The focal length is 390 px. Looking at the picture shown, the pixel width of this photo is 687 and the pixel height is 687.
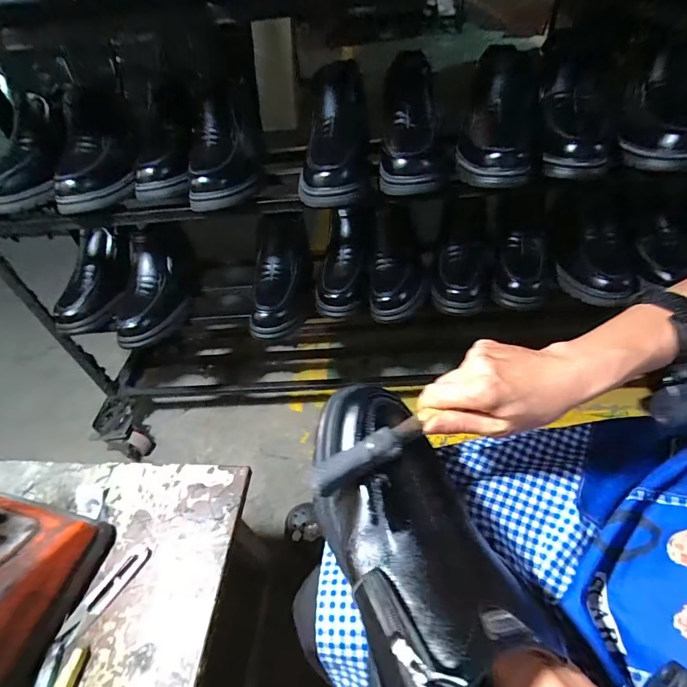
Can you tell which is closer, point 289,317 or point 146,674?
point 146,674

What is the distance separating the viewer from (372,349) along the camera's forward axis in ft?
3.342

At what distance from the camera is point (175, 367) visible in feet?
3.607

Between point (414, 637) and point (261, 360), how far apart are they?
0.913 meters

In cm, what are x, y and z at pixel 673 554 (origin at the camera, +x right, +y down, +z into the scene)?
(24.8, 15.9, 29.2)

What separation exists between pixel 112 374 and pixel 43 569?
0.793m

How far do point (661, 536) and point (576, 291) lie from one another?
49.4 cm

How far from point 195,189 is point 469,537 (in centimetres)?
54.4

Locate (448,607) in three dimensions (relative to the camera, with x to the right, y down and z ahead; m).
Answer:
(0.062, 0.156, 0.229)

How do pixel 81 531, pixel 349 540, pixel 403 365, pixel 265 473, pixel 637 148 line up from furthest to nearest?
pixel 403 365
pixel 265 473
pixel 637 148
pixel 81 531
pixel 349 540

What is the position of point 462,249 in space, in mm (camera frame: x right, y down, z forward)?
(223, -177, 727)

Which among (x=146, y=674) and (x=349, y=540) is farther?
(x=146, y=674)

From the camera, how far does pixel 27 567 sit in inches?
14.69

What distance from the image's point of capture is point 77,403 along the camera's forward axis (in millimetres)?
1067

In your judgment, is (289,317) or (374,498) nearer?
(374,498)

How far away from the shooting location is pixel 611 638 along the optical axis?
0.301m

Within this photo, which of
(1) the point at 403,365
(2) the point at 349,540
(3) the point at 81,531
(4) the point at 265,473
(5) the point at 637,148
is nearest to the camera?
(2) the point at 349,540

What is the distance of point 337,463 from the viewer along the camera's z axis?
280 mm

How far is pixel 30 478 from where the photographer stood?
1.700 ft

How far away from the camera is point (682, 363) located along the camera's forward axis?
0.305 m

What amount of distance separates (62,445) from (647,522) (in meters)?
1.237

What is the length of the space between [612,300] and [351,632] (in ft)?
2.117

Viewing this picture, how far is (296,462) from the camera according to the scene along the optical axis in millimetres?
919
